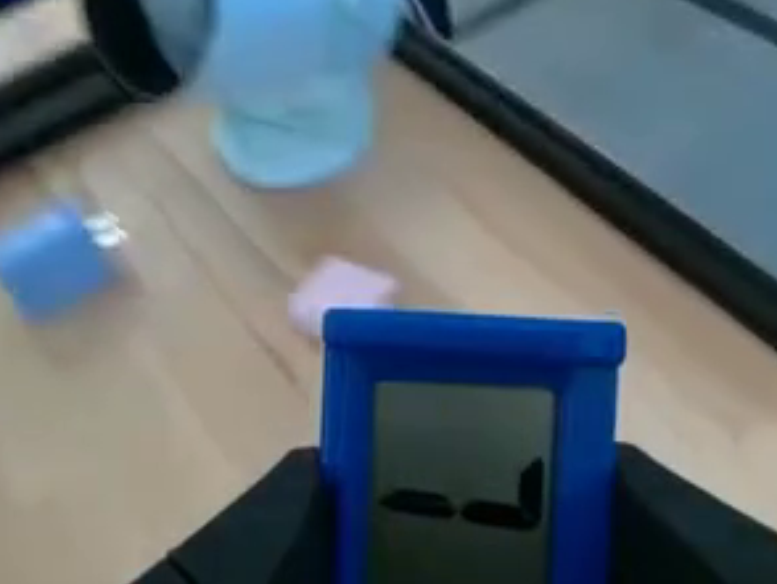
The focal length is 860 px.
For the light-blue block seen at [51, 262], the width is 0.055m.
